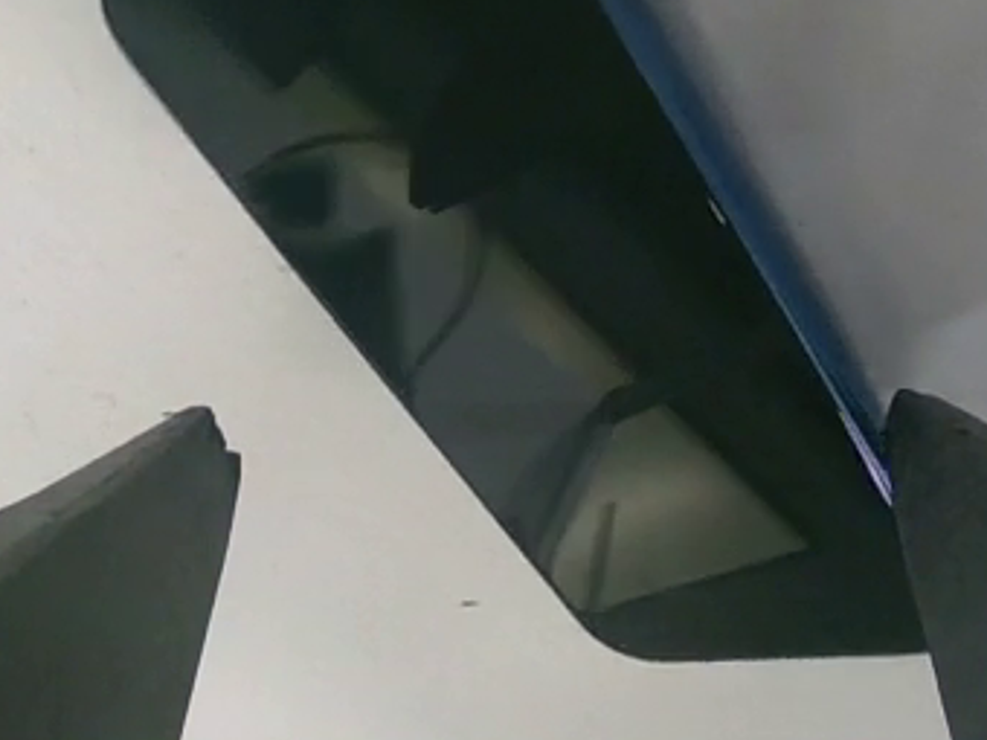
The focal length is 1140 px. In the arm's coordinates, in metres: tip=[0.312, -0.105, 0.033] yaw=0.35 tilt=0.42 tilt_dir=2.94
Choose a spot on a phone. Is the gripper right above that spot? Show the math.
Phone: at (512, 242)
Where the gripper would land: (600, 347)
Error right in the picture ≈ -0.013 m
Error up in the picture ≈ 0.015 m
Picture right, in the arm's axes = (cos(yaw), sin(yaw)) = (cos(0.35), sin(0.35)) = (0.939, 0.343)
Picture up, in the arm's axes = (-sin(yaw), cos(yaw)) = (-0.343, 0.939)
Move = error right × picture right + error up × picture up = -0.013 × (0.939, 0.343) + 0.015 × (-0.343, 0.939) = (-0.017, 0.010) m
New position = tip + move = (0.312, -0.105) + (-0.017, 0.010) = (0.295, -0.095) m
Distance to move = √((-0.017)² + 0.010²) = 0.01972 m
Lined up (within 0.02 m)? 0.01972 < 0.02, so yes
